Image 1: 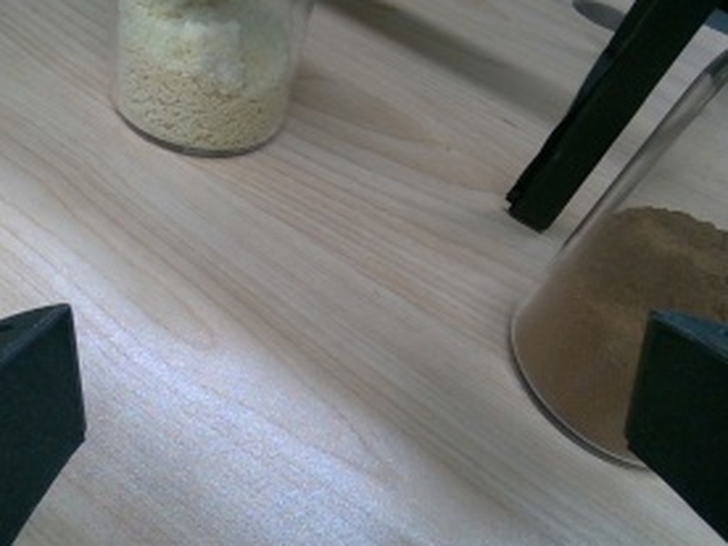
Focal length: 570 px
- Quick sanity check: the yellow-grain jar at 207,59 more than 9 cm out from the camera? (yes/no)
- yes
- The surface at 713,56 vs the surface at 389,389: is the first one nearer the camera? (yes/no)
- no
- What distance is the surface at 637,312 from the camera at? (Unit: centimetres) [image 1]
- 12.7 cm
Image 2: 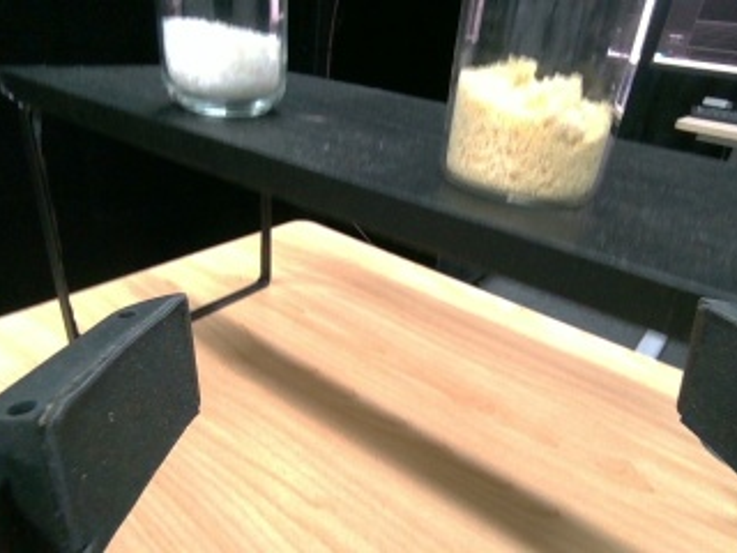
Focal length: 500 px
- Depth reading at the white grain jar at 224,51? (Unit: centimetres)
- 22.6 cm
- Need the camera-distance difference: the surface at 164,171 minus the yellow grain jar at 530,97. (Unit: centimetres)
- 109.4 cm
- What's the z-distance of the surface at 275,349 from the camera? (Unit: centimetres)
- 43.8 cm
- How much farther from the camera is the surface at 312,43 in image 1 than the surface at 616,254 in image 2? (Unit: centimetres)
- 11.9 cm
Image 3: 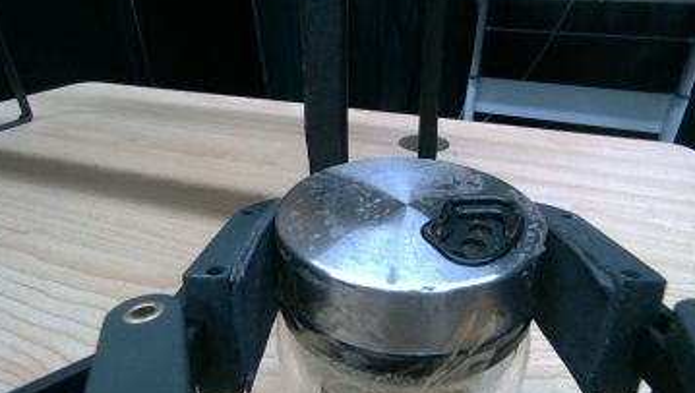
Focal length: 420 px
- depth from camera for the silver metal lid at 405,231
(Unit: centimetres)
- 6.8 cm
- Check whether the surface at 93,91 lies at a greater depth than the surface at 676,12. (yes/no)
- no
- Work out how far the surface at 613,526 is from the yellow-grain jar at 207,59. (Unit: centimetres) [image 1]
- 15.4 cm
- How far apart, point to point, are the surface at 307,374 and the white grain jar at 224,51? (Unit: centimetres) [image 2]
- 26.0 cm
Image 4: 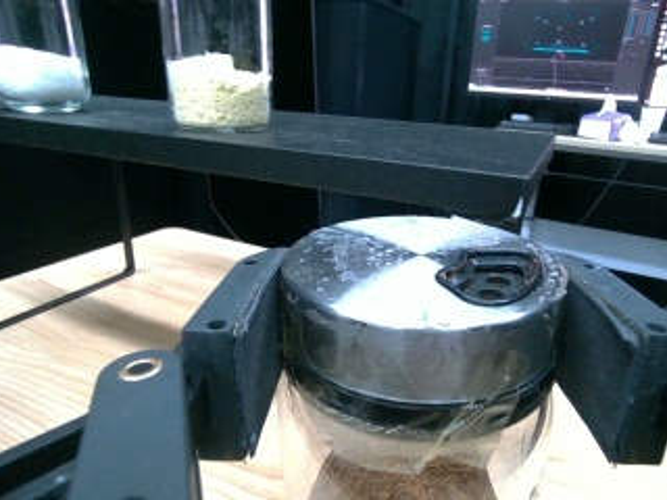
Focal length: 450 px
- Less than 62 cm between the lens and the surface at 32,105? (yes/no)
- yes
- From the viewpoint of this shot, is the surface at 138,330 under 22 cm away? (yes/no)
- no
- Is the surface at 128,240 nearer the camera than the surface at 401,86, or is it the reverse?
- the surface at 128,240
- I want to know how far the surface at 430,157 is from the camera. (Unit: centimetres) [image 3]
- 33.2 cm
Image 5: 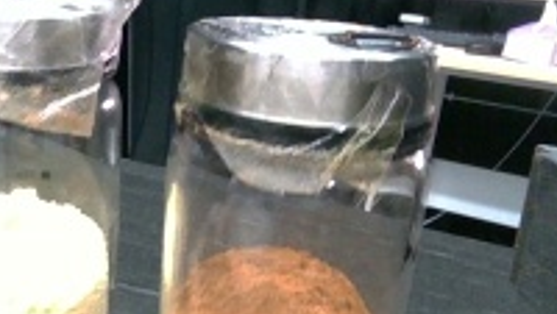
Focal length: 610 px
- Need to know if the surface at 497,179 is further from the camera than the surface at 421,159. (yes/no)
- yes
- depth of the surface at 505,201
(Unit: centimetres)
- 177.0 cm
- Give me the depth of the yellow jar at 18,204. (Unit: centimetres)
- 14.9 cm
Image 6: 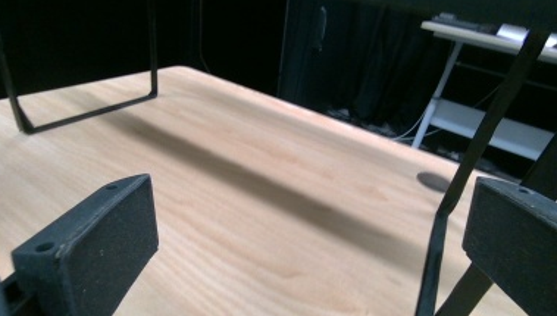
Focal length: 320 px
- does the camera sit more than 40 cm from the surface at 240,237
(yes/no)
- no
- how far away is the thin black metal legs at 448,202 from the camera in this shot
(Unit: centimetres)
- 34.1 cm
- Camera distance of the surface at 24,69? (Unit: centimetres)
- 102.2 cm
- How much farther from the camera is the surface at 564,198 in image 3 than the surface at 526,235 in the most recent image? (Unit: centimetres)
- 23.3 cm
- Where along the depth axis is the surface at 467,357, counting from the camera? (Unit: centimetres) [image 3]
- 6.2 cm
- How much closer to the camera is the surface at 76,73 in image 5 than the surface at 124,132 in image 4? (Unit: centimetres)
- 10.2 cm
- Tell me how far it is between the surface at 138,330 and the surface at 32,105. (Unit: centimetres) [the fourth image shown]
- 23.4 cm
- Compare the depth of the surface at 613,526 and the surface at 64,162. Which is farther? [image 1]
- the surface at 64,162
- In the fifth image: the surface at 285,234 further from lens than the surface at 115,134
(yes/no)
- no
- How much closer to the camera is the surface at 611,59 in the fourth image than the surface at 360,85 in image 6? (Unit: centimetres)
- 62.5 cm
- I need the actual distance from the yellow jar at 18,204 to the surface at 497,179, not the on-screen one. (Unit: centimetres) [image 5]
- 175.6 cm
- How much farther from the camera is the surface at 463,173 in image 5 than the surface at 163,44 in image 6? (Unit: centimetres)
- 39.1 cm
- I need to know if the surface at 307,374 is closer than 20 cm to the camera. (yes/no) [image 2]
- no
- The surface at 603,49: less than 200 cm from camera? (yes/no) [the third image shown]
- yes
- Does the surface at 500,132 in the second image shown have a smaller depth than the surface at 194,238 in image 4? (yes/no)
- yes
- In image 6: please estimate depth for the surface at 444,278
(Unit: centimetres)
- 27.5 cm
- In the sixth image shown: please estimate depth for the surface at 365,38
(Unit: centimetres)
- 200.9 cm
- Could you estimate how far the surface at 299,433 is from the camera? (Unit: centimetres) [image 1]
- 12.4 cm
